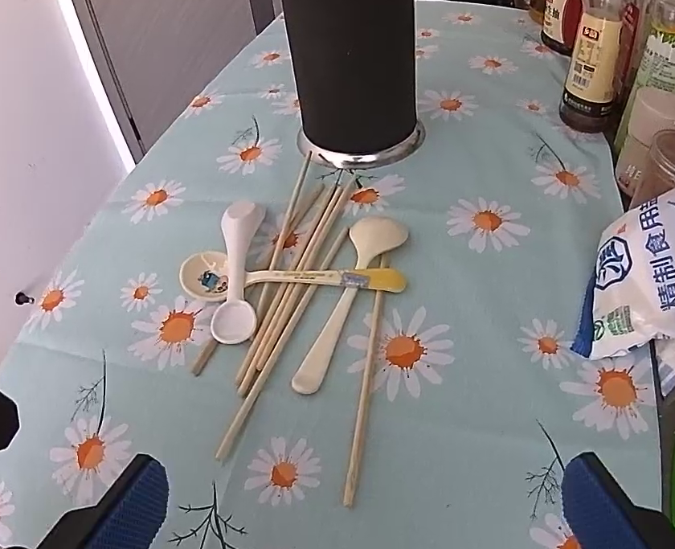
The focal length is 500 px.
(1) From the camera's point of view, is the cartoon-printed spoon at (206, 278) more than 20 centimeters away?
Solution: yes
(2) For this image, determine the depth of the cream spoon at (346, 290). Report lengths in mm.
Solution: 331 millimeters, roughly.
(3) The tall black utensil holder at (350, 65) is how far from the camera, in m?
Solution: Close to 0.363 meters.
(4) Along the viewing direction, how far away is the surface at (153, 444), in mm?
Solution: Around 272 millimeters.
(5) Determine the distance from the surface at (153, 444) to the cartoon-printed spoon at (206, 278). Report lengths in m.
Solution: Just about 0.128 meters.
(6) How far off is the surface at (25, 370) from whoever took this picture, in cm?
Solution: Roughly 32.2 centimeters from the viewpoint.
